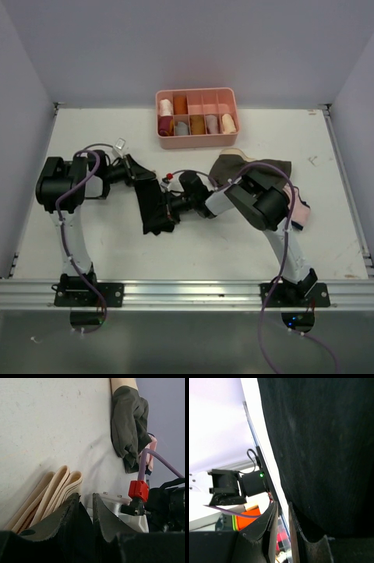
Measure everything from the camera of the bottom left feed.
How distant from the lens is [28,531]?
0.236 ft

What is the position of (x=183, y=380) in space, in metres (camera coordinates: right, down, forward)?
(0.359, -0.354, 0.671)

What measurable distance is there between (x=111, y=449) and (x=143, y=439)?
0.184 meters

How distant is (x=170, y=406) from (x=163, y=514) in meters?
0.618

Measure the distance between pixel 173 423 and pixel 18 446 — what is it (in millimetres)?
771

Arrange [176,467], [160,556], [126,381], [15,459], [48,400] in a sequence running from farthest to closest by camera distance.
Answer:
[176,467], [126,381], [48,400], [15,459], [160,556]

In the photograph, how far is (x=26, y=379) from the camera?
12.4 cm

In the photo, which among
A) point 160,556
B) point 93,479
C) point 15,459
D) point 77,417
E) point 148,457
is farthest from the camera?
point 148,457

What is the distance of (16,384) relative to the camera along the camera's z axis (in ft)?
0.379

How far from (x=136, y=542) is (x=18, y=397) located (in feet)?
0.394

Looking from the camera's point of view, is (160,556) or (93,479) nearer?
(160,556)

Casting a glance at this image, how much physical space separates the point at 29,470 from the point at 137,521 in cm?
13.4

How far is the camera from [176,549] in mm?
32

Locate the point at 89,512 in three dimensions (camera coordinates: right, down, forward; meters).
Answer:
(-0.003, 0.050, 0.209)

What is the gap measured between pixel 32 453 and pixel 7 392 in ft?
0.139

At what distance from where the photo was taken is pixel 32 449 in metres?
0.128

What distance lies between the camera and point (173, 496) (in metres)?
0.252

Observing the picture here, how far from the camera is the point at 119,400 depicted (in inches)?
12.48

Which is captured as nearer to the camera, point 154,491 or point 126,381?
point 154,491

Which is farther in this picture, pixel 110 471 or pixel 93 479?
pixel 110 471

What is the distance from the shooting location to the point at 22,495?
0.118 meters

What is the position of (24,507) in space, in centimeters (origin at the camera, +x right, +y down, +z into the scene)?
(-4.5, 2.4, 11.8)

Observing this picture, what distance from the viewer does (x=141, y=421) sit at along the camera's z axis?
545 millimetres
